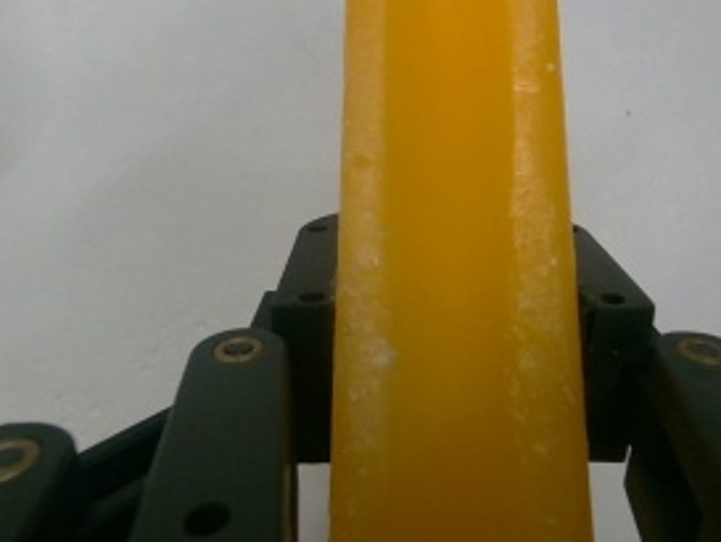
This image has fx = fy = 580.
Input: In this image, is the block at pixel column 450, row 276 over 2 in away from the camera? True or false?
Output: True
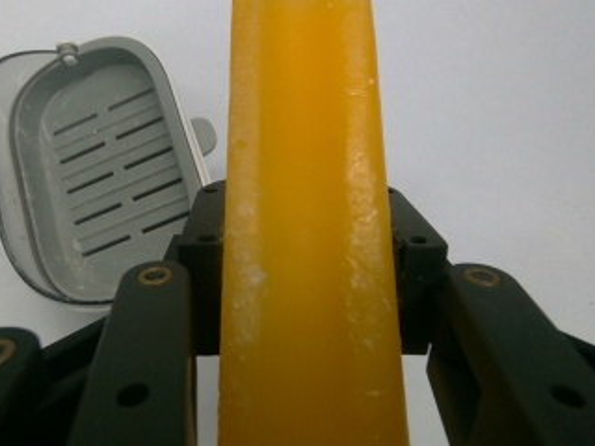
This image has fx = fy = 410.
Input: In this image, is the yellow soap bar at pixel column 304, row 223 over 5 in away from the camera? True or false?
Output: False
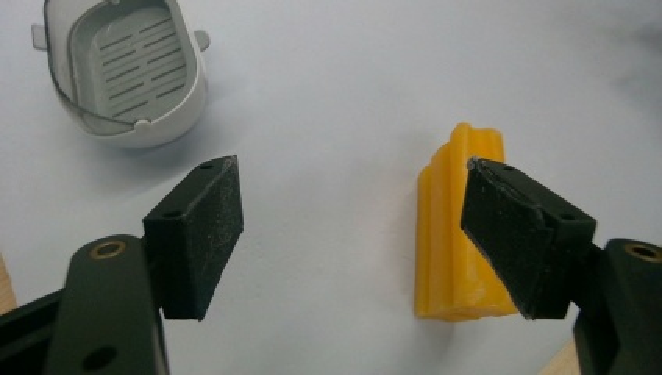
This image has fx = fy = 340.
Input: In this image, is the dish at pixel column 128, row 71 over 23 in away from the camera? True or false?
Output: False
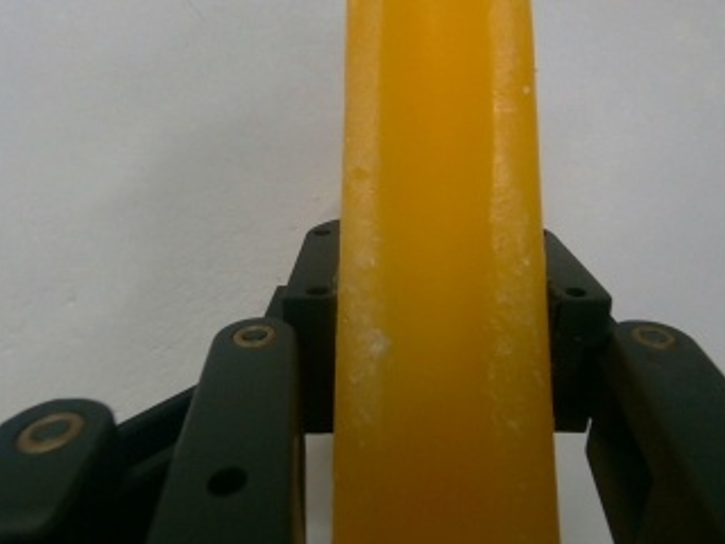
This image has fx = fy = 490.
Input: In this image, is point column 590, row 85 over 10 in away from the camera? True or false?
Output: False
